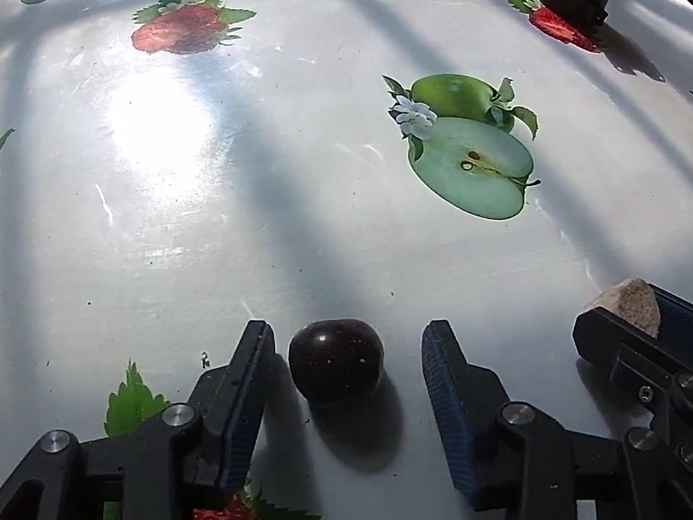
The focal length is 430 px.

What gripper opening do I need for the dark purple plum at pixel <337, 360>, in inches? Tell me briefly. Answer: About 1.0 inches.
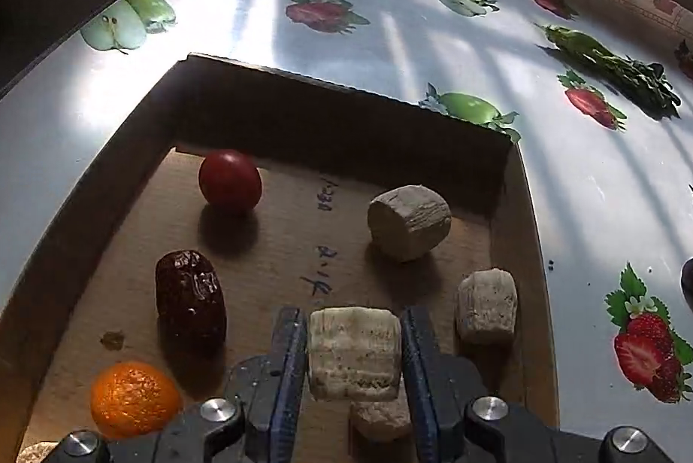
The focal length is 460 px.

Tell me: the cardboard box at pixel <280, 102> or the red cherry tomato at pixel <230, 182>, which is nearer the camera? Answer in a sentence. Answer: That's the red cherry tomato.
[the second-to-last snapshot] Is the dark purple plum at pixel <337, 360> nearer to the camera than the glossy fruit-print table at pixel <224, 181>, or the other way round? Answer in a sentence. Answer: That would be the dark purple plum.
